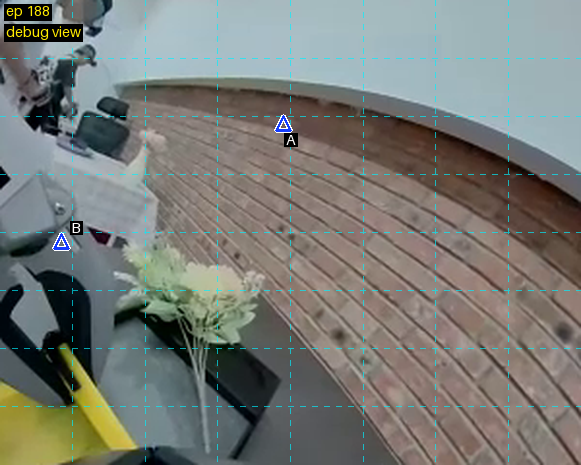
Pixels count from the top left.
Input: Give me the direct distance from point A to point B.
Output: 1.25m
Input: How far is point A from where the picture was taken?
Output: 1.27m
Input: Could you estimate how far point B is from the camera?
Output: 0.11m
